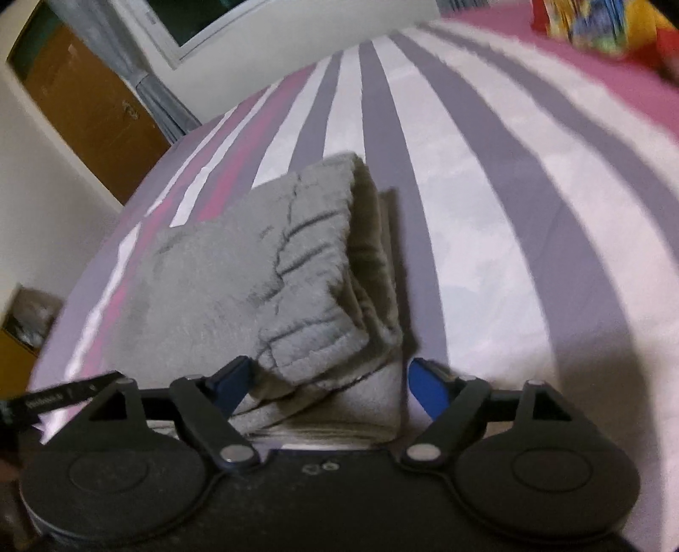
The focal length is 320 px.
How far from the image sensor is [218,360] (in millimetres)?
172

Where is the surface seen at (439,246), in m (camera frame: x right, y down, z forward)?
(0.068, -0.028, 0.196)

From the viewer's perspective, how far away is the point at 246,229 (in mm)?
219

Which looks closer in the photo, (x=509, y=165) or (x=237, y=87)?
(x=509, y=165)

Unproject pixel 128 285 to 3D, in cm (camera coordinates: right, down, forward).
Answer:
(-33.2, -0.7, 43.1)

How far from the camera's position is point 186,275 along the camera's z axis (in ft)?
0.836

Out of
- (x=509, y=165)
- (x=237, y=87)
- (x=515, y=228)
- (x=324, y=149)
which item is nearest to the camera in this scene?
(x=515, y=228)

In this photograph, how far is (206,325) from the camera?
20.4 centimetres

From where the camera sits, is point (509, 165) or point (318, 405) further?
point (509, 165)

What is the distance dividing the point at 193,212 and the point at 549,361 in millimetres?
493

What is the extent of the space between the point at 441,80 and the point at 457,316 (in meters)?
0.368

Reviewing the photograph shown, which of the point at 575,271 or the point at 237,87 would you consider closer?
the point at 575,271

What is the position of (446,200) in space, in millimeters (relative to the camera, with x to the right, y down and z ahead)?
(83, -67, 218)

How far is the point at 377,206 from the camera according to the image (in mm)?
186

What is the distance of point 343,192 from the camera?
17.3cm

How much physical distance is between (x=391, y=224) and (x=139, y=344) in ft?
0.806

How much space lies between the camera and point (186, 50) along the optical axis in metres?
1.366

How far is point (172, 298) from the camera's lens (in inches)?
9.99

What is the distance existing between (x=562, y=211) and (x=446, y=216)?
0.277 ft

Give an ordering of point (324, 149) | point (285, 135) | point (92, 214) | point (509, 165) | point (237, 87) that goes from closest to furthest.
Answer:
point (509, 165), point (324, 149), point (285, 135), point (237, 87), point (92, 214)

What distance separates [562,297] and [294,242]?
15.2 cm

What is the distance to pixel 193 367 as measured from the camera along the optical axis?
185 millimetres

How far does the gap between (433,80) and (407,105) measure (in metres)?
0.088
